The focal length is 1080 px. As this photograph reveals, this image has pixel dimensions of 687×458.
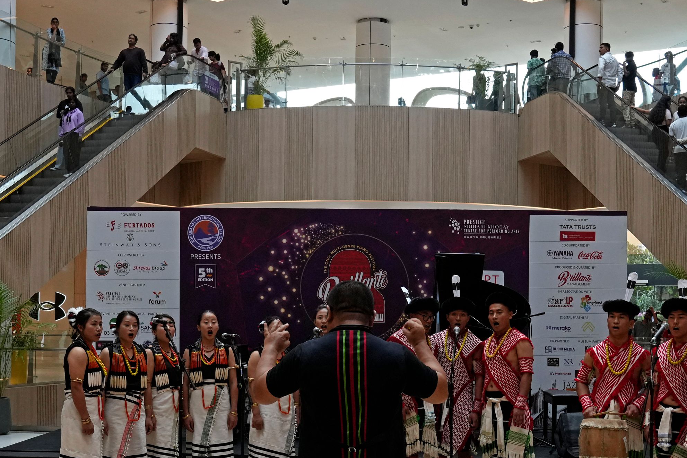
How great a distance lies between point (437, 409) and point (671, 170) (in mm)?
8639

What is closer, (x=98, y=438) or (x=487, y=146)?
(x=98, y=438)

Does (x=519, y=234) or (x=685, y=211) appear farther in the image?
(x=685, y=211)

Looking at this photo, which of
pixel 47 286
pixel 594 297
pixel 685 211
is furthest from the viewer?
pixel 47 286

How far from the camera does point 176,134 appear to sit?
20.5 m

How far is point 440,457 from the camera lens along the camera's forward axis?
8553 millimetres

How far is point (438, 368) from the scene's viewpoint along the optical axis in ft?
15.3

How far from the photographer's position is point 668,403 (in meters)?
7.29

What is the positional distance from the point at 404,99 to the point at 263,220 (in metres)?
10.8

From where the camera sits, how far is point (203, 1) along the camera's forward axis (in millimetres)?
25502

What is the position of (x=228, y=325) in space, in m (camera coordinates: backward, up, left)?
(-11.44, -1.02, 1.21)

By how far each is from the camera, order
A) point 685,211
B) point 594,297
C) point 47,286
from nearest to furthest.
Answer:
point 594,297 → point 685,211 → point 47,286

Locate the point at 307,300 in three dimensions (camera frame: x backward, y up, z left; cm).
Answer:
(-1158, -77, 38)

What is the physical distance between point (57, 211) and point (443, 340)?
945 cm

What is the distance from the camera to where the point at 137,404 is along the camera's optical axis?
8.29m

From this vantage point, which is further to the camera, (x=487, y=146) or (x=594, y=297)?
(x=487, y=146)

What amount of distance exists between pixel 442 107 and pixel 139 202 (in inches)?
251

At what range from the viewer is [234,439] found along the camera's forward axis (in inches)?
350

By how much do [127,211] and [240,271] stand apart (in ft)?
4.42

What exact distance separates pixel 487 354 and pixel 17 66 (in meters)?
13.7

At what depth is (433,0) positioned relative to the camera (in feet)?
82.4

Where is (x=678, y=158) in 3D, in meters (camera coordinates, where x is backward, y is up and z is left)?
(-15.67, 1.02, -4.88)

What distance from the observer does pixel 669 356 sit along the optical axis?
23.9 feet
